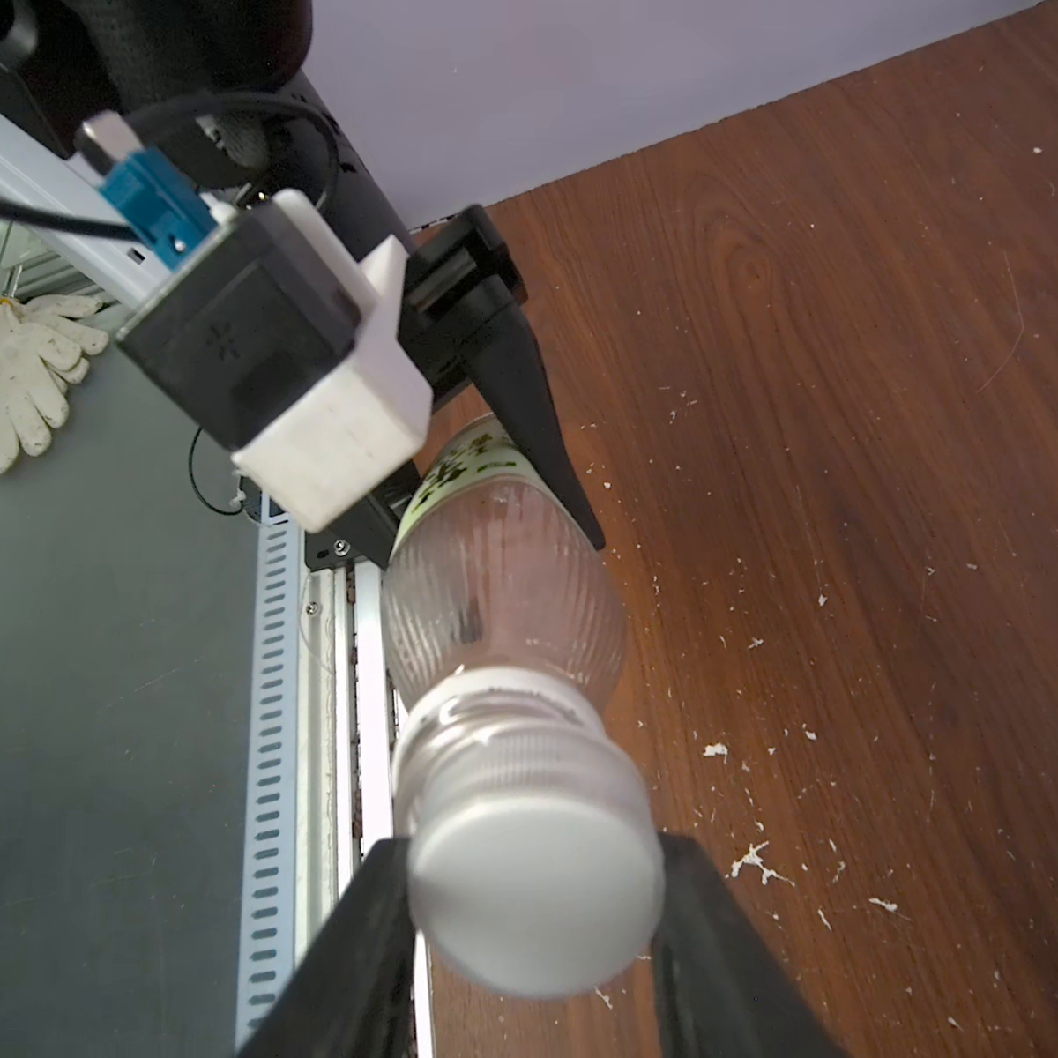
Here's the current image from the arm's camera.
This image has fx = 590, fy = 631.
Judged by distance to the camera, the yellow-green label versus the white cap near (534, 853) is farther.
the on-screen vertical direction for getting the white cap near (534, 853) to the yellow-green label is up
